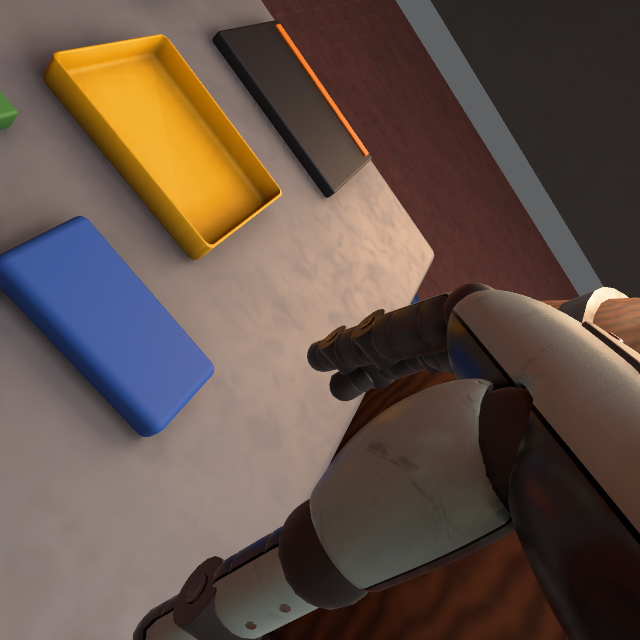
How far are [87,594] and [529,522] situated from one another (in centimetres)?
33.9

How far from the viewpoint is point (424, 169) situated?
10.852 ft

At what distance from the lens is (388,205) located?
81.5 cm

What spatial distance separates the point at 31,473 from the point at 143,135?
32.1 cm

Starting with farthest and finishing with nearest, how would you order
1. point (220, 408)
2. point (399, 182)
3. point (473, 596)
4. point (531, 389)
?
point (399, 182) > point (473, 596) > point (220, 408) > point (531, 389)

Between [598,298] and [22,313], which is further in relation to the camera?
[598,298]

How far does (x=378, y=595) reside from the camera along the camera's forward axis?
603 millimetres

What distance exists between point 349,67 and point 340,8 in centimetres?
56.0

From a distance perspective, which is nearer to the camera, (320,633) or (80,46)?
(80,46)

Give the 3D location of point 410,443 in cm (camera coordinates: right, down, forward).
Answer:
(1.4, 1.9, 7.7)

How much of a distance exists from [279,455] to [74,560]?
19.0cm

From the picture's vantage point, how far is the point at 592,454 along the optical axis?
6.1cm

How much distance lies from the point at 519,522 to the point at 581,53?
19.453ft

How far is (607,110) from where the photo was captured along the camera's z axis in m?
5.00

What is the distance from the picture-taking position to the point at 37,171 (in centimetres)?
40.1

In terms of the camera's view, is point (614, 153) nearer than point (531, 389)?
No

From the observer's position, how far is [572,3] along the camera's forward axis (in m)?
4.67

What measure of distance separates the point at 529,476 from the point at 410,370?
10.6cm

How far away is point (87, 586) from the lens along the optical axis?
1.051ft

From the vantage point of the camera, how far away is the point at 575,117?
16.845 feet

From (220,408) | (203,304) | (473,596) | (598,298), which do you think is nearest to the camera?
(220,408)

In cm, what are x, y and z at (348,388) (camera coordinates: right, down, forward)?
(1.0, 2.4, 18.4)

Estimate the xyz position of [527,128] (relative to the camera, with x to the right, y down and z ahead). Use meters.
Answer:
(2.161, -1.994, 5.355)
